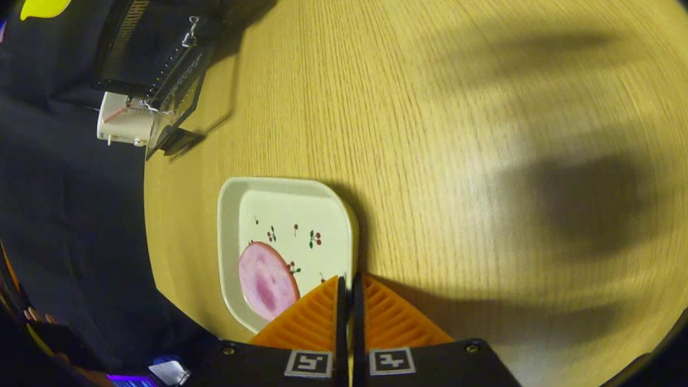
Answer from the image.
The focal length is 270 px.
Prompt: What's the camera's distance to point (416,286)? (Unit: cm)
Response: 12.3

Prompt: Looking at this photo, what's the depth of point (172,28)? (Unit: cm)
Response: 31.5

Prompt: Give the depth of point (308,314) relative to the camera. (Unit: cm)
Response: 10.6

Prompt: Point (271,262) is how far from the camera? (Unit: cm)
Response: 18.5

Prompt: depth of point (230,150)
(Unit: cm)
Response: 23.9

Prompt: How far into the scene is point (231,44), counting from the camera? (Unit: cm)
Response: 27.2

